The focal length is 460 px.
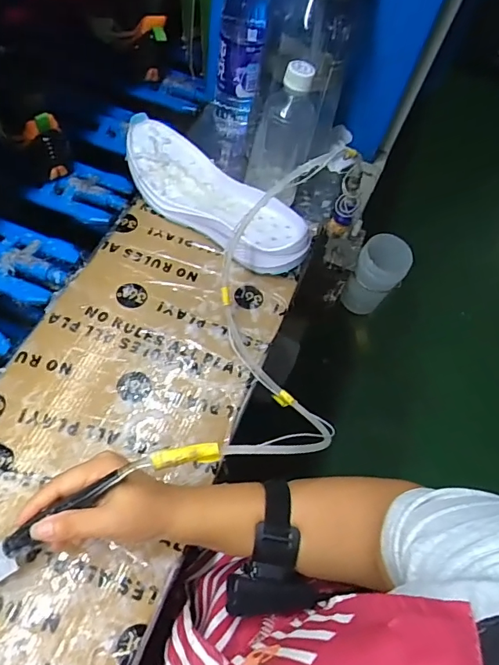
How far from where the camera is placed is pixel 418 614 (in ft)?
0.721

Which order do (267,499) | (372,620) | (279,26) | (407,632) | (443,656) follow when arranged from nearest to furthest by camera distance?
(443,656) → (407,632) → (372,620) → (267,499) → (279,26)

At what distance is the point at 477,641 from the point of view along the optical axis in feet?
0.622

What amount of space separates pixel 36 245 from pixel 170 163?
0.201 m

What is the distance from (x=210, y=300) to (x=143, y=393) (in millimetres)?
135

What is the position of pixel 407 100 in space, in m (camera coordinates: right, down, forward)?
(0.223, -0.328, 0.649)

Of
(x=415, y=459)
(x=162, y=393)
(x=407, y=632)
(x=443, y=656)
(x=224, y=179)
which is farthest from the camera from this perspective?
(x=415, y=459)

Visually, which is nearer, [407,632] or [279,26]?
[407,632]

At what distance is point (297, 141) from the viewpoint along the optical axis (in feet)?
1.779

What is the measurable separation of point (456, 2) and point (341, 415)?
1.178 meters

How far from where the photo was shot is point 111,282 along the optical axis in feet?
1.741

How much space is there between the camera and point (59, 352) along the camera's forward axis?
1.559ft

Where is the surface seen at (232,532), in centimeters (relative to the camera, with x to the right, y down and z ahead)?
(-1.4, 16.1, 37.1)

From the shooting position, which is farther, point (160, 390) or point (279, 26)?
point (279, 26)

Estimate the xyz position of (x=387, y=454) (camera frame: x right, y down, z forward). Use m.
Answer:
(0.437, 0.387, 1.460)

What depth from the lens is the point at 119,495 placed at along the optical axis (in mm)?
345

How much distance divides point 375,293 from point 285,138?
29.6cm

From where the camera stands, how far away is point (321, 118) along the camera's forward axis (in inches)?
23.08

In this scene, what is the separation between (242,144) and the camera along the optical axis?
0.691 meters

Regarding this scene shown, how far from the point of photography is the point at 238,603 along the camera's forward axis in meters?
0.381

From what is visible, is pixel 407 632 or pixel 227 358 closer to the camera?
pixel 407 632

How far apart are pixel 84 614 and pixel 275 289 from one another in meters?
0.376

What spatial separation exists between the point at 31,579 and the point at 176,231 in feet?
1.301
